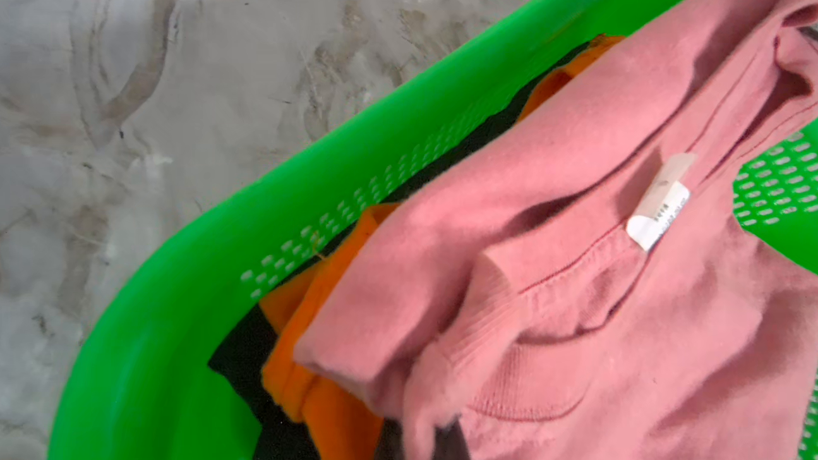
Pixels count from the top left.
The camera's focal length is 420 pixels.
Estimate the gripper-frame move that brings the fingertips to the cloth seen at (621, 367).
right 8.0 cm, down 5.1 cm, forward 6.3 cm
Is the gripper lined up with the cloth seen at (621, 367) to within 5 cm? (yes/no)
no
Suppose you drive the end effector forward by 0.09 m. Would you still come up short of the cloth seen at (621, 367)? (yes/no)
no
